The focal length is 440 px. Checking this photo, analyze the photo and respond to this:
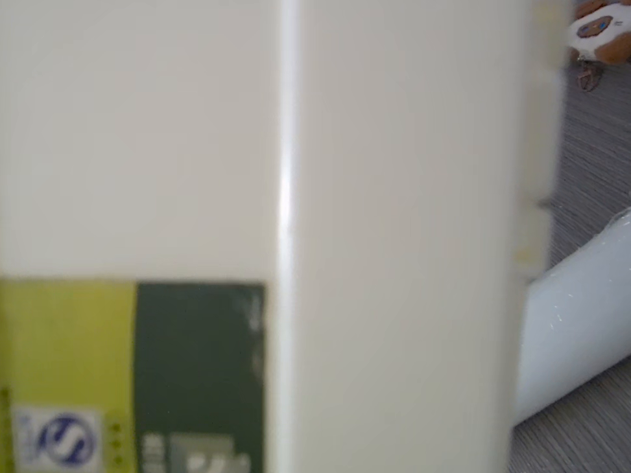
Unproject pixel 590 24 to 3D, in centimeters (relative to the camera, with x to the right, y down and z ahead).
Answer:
(28.5, -21.3, 53.1)

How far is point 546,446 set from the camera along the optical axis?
354 mm

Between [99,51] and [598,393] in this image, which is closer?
[99,51]

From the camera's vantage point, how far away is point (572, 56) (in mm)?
568

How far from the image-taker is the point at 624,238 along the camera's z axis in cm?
33.8

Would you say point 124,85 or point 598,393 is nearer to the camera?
point 124,85

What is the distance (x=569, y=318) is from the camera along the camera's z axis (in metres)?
0.33

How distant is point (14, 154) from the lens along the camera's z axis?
0.04 meters

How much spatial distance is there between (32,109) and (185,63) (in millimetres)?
18

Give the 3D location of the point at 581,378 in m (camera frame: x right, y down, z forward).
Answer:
(0.174, 0.089, 0.347)

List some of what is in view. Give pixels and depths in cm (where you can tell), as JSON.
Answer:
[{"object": "label", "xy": [122, 427]}, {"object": "roll", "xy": [628, 293], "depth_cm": 32.0}, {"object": "small brown-and-white plush toy", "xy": [615, 24], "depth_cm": 49.9}]

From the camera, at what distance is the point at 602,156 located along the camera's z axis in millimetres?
464

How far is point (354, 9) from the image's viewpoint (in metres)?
0.05

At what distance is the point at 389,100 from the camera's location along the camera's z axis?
52mm

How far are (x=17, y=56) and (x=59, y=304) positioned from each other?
0.091ft

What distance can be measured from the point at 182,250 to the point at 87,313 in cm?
1.4
